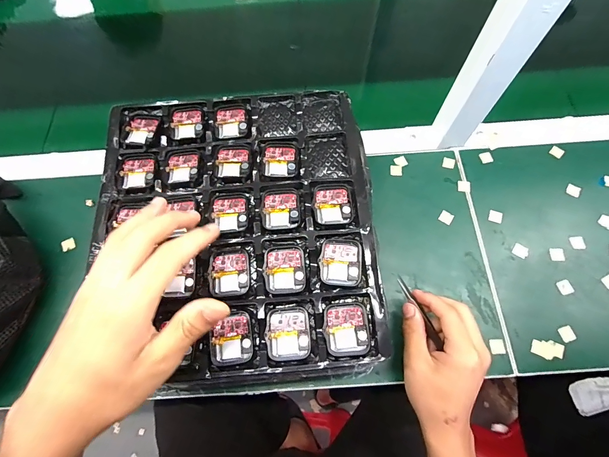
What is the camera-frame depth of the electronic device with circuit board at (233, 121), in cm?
34.8
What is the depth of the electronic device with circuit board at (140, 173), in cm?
32.6
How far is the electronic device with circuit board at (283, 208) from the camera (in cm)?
30.3
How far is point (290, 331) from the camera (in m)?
0.267
